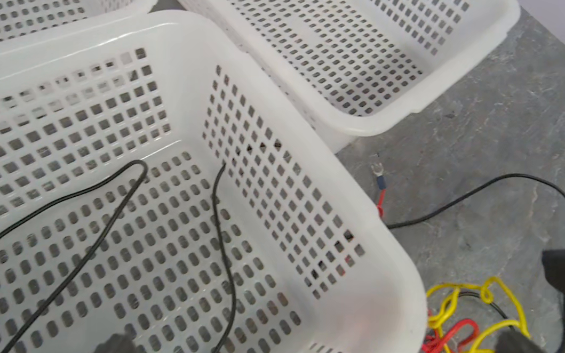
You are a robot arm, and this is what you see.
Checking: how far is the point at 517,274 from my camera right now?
0.317 meters
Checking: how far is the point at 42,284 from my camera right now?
0.269 meters
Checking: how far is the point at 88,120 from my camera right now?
0.270 meters
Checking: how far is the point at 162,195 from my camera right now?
0.306 meters
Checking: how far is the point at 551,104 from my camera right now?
0.419 meters
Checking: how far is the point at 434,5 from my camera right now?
0.382 meters
